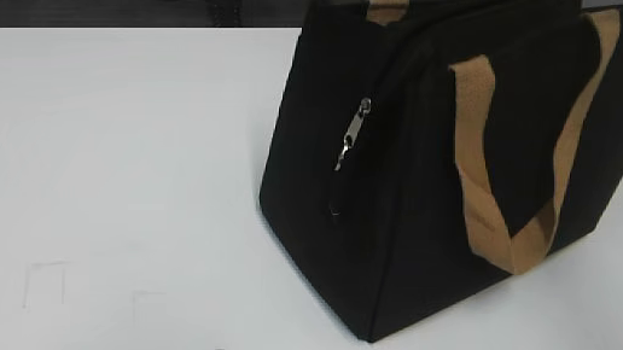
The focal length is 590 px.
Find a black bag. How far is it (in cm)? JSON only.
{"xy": [428, 184], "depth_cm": 31.9}
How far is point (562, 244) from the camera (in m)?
0.443
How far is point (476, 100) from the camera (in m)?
0.297
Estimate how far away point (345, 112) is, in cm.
33.4
